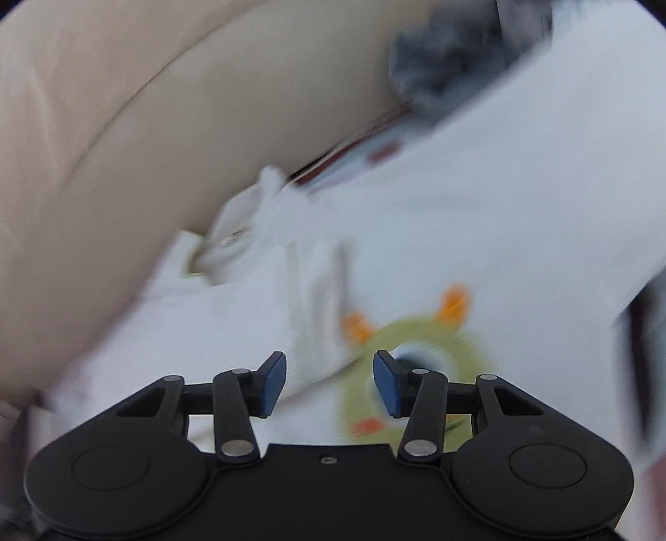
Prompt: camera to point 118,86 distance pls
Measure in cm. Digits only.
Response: 23.2

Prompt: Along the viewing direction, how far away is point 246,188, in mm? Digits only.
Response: 377

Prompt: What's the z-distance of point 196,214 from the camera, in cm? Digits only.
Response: 37.4

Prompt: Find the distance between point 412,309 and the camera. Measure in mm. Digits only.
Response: 165

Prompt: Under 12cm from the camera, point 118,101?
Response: no

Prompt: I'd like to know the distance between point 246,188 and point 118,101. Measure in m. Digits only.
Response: 0.205

